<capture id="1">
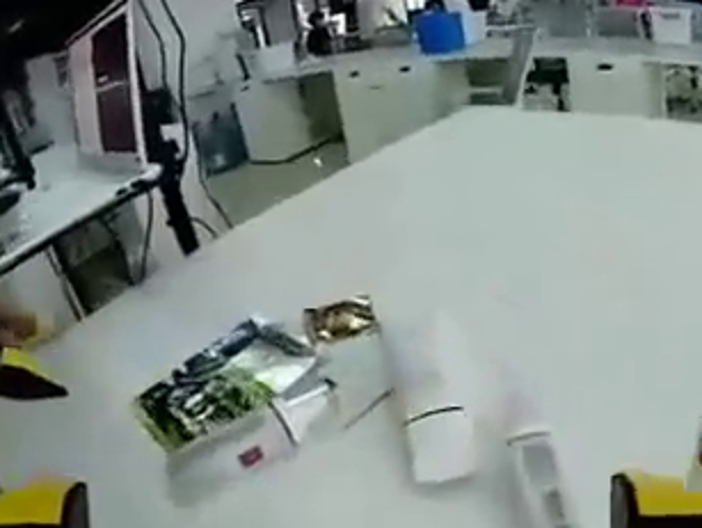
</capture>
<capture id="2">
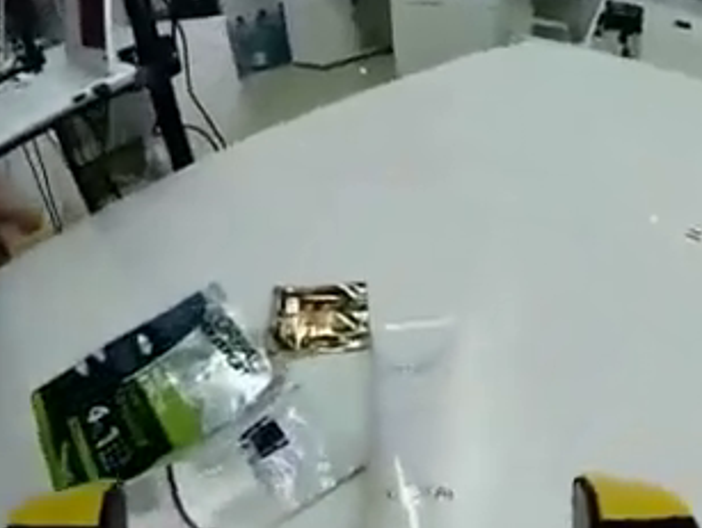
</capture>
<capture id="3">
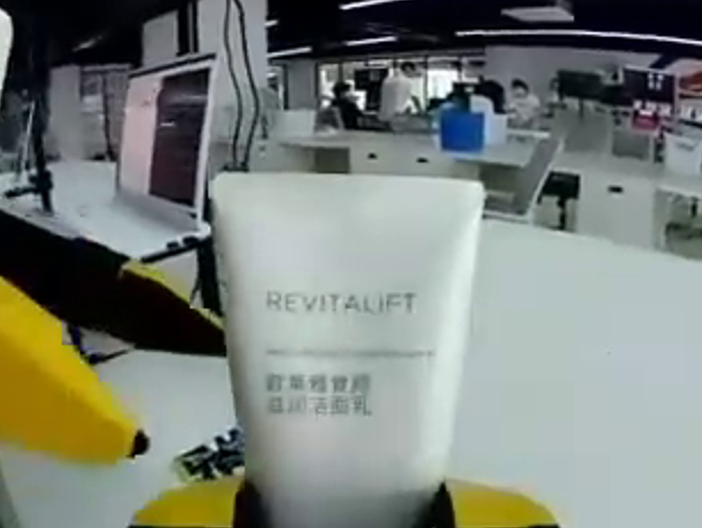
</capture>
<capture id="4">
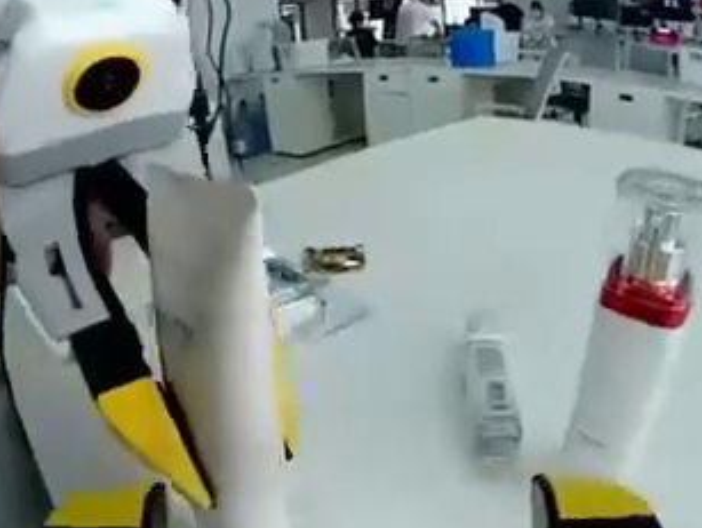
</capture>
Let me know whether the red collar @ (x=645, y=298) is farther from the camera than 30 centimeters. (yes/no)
no

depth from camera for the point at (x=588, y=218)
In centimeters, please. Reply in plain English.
The distance between the lens and the point at (x=588, y=218) is 55.1 centimeters.

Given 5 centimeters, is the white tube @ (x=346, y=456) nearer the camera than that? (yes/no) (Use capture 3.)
no

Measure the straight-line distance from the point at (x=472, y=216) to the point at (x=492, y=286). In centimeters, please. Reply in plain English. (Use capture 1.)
The distance of the point at (x=472, y=216) from the point at (x=492, y=286) is about 17.3 centimeters.

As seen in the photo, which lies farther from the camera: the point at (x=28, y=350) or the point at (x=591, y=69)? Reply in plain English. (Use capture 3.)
Between the point at (x=28, y=350) and the point at (x=591, y=69), the object deeper in the scene is the point at (x=591, y=69).

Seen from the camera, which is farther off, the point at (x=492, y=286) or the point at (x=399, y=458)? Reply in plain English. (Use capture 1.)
Of the two, the point at (x=492, y=286) and the point at (x=399, y=458), the farther is the point at (x=492, y=286).

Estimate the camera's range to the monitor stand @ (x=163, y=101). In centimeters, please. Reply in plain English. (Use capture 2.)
Measured from the camera, the monitor stand @ (x=163, y=101) is 62.8 centimeters away.

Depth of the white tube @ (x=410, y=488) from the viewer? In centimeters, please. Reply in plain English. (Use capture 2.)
The camera sees the white tube @ (x=410, y=488) at a depth of 18.1 centimeters.

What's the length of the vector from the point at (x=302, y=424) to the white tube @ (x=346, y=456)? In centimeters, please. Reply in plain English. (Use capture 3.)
The real-world distance between the point at (x=302, y=424) and the white tube @ (x=346, y=456) is approximately 1.2 centimeters.

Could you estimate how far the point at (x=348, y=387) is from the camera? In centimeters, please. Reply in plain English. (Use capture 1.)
The camera is separated from the point at (x=348, y=387) by 36.2 centimeters.

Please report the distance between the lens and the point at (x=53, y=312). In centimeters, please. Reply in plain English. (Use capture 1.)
The camera sees the point at (x=53, y=312) at a depth of 165.1 centimeters.

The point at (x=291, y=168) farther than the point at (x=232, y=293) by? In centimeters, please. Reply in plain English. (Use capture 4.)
Seen from the camera, the point at (x=291, y=168) lies further off than the point at (x=232, y=293) by about 358.4 centimeters.

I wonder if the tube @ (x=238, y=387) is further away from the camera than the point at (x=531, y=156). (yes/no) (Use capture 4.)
no

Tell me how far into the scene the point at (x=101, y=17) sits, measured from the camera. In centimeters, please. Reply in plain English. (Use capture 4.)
The point at (x=101, y=17) appears at a camera distance of 11.4 centimeters.

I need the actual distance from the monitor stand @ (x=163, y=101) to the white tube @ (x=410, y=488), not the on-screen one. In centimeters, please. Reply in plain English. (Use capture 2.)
The Euclidean distance from the monitor stand @ (x=163, y=101) to the white tube @ (x=410, y=488) measures 62.6 centimeters.

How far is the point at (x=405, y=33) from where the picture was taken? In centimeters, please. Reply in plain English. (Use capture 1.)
By my estimate, the point at (x=405, y=33) is 405.9 centimeters from the camera.

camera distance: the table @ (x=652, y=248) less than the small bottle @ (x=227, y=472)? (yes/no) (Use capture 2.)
no

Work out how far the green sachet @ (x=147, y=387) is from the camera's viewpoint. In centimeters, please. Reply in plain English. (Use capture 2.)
The green sachet @ (x=147, y=387) sits 26.6 centimeters from the camera.

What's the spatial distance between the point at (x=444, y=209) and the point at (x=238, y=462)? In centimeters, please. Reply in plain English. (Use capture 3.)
Between the point at (x=444, y=209) and the point at (x=238, y=462), the distance is 36.7 centimeters.

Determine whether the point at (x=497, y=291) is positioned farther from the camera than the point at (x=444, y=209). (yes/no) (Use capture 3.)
yes

